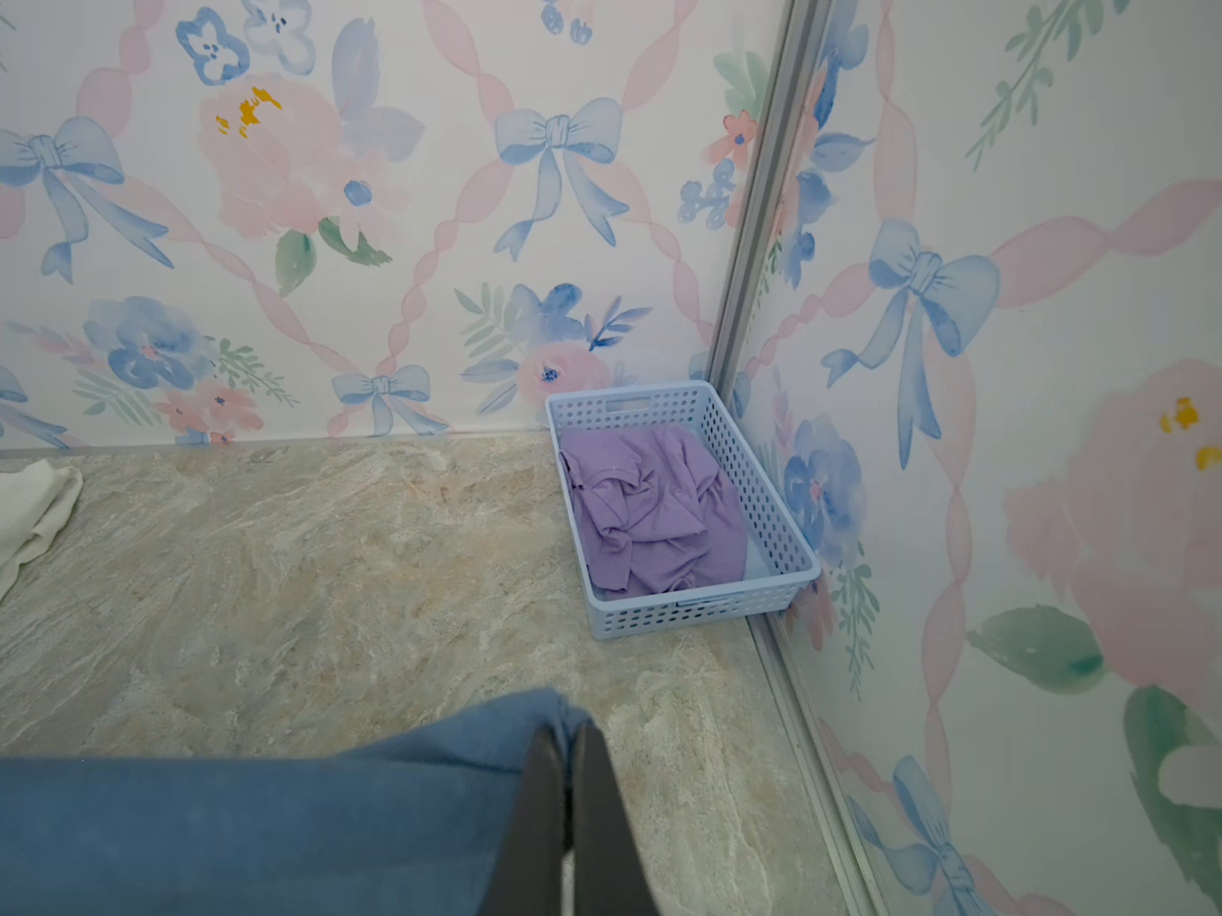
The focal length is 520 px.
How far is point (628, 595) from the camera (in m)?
0.603
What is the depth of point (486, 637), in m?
0.577
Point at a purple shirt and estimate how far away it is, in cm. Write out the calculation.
Pixel: (657, 503)
Endpoints: (575, 517), (738, 494)
Apparent size = √((738 - 575)² + (517 - 494)²) = 165 px
Actual size ≈ 22.8 cm
Distance = focal length × actual size / apparent size = 520 × 22.8 / 165 = 71.9 cm
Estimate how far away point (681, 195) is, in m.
0.647
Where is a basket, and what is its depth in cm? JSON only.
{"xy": [626, 407], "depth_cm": 77.9}
